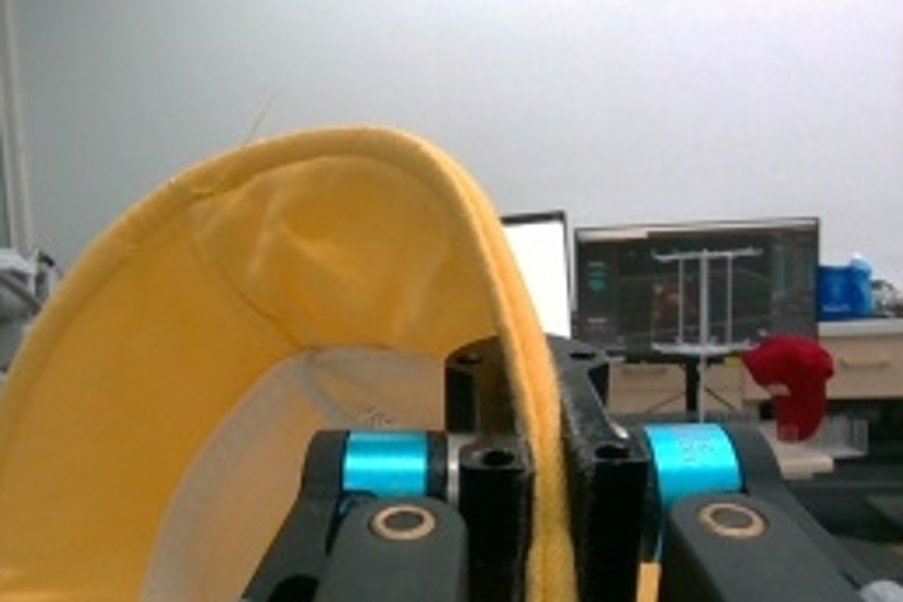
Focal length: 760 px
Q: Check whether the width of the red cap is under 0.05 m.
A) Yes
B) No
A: B)
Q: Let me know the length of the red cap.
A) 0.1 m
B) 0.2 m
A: B)
